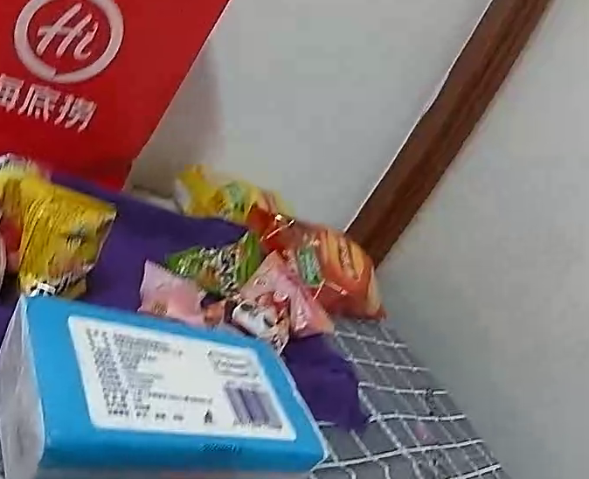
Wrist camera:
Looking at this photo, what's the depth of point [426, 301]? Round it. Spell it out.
Thirty-two inches
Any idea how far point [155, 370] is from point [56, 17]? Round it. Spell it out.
Eleven inches
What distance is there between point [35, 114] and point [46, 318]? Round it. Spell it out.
Ten inches
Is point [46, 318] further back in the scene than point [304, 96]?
No
